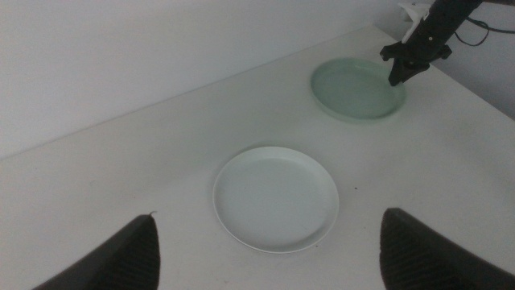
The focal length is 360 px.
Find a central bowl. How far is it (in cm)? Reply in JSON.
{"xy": [274, 197], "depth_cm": 56.0}
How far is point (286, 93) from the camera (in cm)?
71.7
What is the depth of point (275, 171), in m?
0.593
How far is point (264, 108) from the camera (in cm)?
68.9
